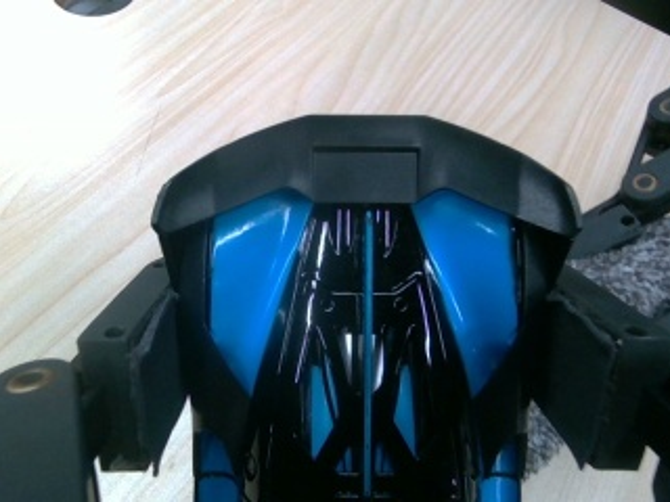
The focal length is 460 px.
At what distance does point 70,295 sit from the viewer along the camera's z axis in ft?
0.612

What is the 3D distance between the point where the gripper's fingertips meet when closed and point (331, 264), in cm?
4.2

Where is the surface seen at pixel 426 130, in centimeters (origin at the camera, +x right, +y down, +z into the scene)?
(1.4, -1.9, 7.4)

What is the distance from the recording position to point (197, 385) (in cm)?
7.5

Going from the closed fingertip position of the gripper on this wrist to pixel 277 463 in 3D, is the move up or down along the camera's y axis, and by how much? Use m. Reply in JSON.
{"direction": "down", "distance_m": 0.027}

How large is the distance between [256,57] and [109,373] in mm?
245

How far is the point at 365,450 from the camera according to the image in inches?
2.89

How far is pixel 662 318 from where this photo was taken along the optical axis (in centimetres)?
11.0

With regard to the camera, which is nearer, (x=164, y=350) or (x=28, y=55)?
(x=164, y=350)

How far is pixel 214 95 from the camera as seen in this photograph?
0.249 m

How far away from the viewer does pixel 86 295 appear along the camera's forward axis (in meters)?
0.188

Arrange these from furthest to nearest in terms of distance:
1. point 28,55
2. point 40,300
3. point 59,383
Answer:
point 28,55 → point 40,300 → point 59,383

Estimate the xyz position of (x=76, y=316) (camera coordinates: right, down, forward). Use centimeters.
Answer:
(-10.8, 2.8, 18.3)

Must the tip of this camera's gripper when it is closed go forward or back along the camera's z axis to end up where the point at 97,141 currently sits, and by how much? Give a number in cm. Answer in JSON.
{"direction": "forward", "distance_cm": 10.9}

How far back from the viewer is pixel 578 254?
0.397ft

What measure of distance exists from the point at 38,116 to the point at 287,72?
5.37 inches

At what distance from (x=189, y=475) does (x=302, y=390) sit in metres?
0.122

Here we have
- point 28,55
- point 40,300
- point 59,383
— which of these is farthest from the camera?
point 28,55

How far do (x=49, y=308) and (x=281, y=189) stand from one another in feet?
0.530

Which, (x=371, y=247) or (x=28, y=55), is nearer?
(x=371, y=247)

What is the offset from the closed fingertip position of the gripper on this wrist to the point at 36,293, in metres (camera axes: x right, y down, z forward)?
(-0.129, 0.011, 0.071)

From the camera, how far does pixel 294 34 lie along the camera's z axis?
281 millimetres

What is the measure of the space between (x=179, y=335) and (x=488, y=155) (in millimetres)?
59

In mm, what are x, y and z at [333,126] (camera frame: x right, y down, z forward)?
(0, -20, 72)

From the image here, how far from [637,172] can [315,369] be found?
0.346ft

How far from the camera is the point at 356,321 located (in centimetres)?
7.2

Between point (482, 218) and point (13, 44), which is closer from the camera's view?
point (482, 218)
